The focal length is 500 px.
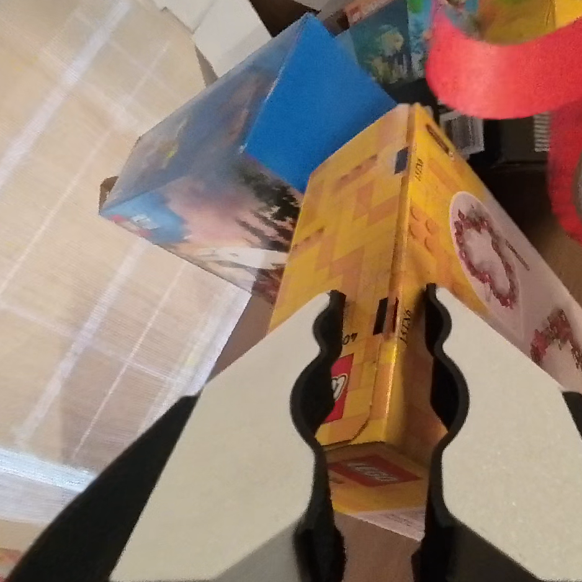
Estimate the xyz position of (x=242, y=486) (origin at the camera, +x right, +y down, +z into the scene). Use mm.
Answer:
(-7, 31, 77)

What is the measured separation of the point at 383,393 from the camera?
0.123 meters

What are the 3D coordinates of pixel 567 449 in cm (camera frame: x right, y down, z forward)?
(4.5, 2.6, 7.2)

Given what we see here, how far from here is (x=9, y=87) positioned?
600 mm

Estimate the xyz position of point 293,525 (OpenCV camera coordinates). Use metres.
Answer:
(0.001, 0.034, 0.068)

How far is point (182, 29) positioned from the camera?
2.129 feet

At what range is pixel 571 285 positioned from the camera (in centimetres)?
31.1

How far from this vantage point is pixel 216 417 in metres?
0.092

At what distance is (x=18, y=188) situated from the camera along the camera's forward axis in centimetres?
59.2

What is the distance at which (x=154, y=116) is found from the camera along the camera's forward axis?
0.687 m

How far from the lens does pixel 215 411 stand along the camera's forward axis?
0.093m

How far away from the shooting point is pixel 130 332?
0.633 meters
